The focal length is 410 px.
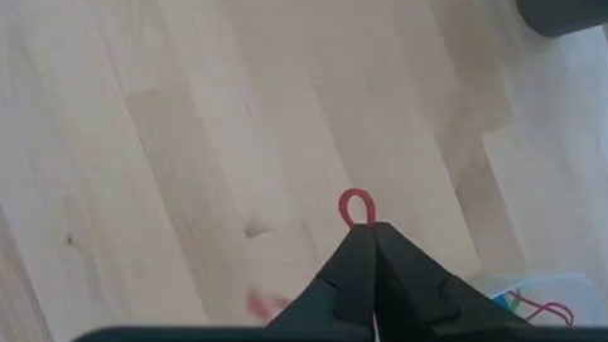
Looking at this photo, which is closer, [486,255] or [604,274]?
[486,255]

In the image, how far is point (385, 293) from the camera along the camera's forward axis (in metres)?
0.081

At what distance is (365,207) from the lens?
0.341 m

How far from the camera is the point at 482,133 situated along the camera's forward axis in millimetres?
383

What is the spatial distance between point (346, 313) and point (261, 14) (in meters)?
0.316

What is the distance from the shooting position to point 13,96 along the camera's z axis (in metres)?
0.283

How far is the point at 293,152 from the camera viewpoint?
33.1 cm

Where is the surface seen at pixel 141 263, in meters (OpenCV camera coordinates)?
(-0.113, 0.064, 0.291)

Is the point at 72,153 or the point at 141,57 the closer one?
the point at 72,153

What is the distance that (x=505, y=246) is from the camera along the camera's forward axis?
37.4 centimetres

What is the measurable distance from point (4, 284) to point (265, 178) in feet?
0.601

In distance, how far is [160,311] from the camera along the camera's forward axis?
0.290 meters

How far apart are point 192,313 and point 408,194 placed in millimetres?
197

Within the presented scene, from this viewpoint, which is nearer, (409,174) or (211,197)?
(211,197)

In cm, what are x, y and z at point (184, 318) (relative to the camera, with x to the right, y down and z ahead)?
(-8.4, 10.5, 29.3)

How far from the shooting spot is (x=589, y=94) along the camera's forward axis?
1.400 feet

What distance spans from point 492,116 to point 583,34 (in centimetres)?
16.2

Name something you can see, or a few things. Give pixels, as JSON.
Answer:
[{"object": "thin red rubber band", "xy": [355, 208]}]
